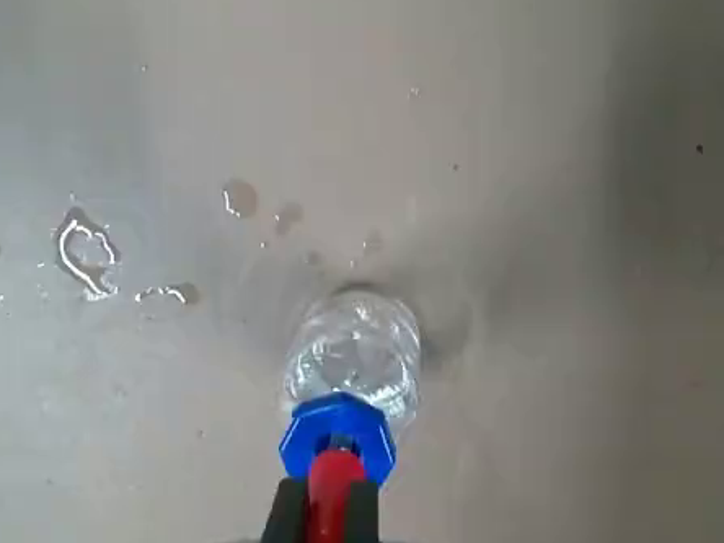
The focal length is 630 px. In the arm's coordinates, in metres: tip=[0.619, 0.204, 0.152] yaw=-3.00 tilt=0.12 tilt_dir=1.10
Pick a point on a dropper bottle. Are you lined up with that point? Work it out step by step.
Dropper bottle: at (353, 362)
Going straight down, the gripper lands at: (344, 451)
Offset right in the picture ≈ -0.002 m
Offset up in the picture ≈ 0.012 m
Picture right, in the arm's axes = (cos(yaw), sin(yaw)) = (cos(-3.00), sin(-3.00)) = (-0.990, -0.141)
Picture up, in the arm's axes = (-sin(yaw), cos(yaw)) = (0.141, -0.990)
Move = offset right * picture right + offset up * picture up = -0.002 * (-0.990, -0.141) + 0.012 * (0.141, -0.990) = (0.004, -0.012) m
Goal = tip + move = (0.619, 0.204) + (0.004, -0.012) = (0.623, 0.192) m
Length of the move = sqrt(0.004^2 + (-0.012)^2) = 0.013 m
Lined up (within 0.02 m)? 0.013 < 0.02, so yes
